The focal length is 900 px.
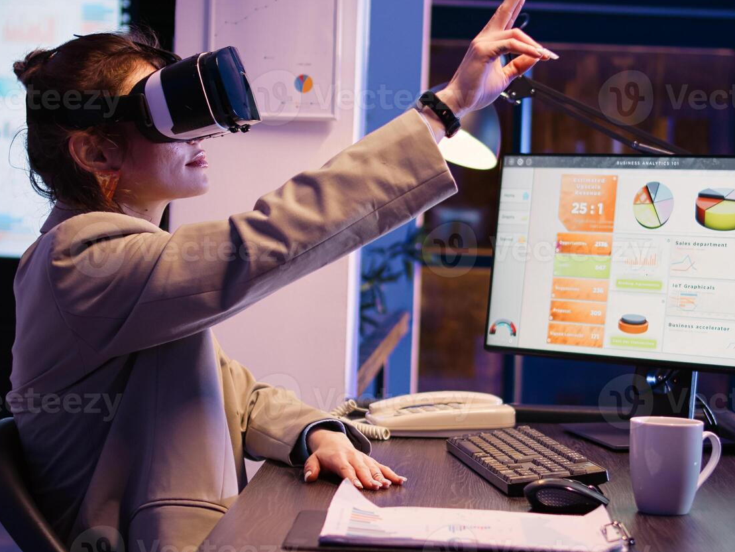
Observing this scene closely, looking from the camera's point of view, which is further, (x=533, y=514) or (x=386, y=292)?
(x=386, y=292)

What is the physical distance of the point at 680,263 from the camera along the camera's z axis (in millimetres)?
1425

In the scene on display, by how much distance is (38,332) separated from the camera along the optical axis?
3.84ft

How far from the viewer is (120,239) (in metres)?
1.10

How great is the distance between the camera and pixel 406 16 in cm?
388

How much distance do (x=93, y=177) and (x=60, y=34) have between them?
326 cm

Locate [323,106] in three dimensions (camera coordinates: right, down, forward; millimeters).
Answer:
(-106, -407, 2175)

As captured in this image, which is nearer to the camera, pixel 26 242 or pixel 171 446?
pixel 171 446

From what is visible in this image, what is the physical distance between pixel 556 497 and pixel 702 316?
511 millimetres

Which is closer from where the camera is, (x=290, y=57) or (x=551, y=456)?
(x=551, y=456)

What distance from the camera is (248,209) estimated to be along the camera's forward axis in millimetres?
2256

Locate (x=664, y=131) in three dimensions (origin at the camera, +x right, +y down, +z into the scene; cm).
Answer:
(153, -74, 459)

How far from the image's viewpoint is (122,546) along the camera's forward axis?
1.15 metres

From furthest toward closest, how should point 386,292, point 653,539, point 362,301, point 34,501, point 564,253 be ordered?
point 386,292 → point 362,301 → point 564,253 → point 34,501 → point 653,539

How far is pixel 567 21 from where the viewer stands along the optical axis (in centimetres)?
437

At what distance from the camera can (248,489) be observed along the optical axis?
115 centimetres

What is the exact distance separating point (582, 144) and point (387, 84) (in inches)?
50.7

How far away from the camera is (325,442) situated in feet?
4.13

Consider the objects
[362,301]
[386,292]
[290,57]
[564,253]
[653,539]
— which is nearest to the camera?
[653,539]

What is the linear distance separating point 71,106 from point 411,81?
2.74 meters

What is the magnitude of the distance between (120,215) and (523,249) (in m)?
0.72

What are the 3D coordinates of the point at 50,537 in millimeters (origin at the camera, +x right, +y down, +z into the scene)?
(-365, 300, 1060)

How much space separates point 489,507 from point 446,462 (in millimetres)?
245
